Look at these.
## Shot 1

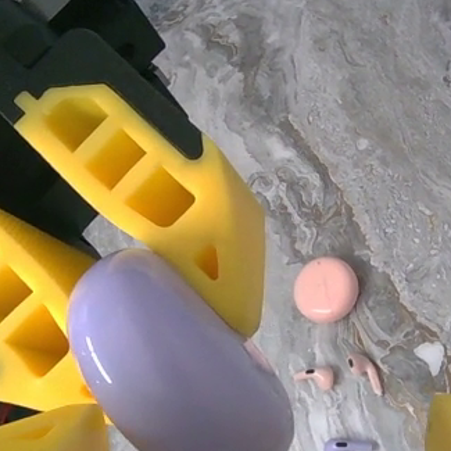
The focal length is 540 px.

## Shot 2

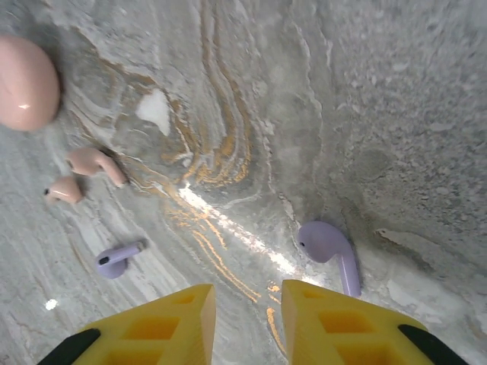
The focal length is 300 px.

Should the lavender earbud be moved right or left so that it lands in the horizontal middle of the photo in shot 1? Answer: left
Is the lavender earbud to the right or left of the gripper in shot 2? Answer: left
